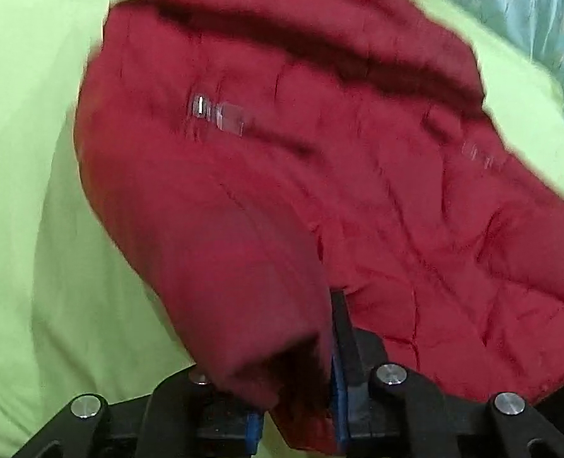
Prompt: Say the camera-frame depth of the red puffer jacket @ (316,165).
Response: 10.3 inches

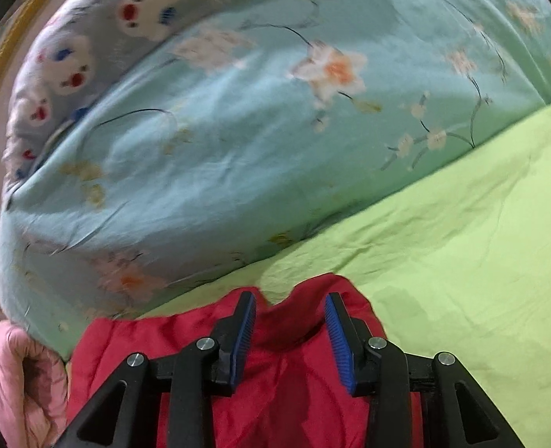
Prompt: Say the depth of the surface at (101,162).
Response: 7.6 inches

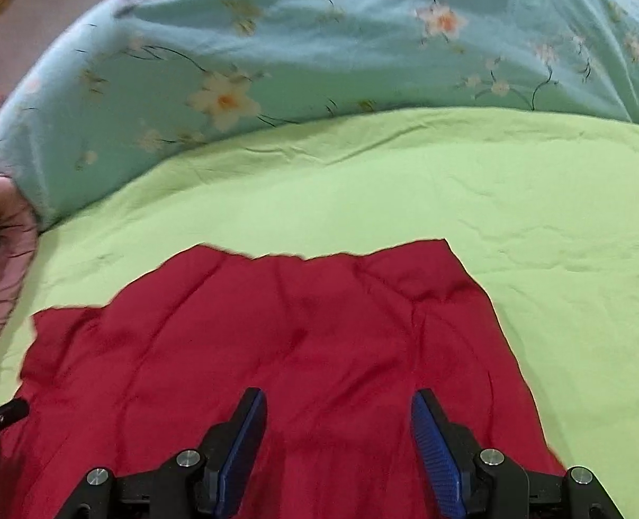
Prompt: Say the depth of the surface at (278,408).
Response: 5.1 inches

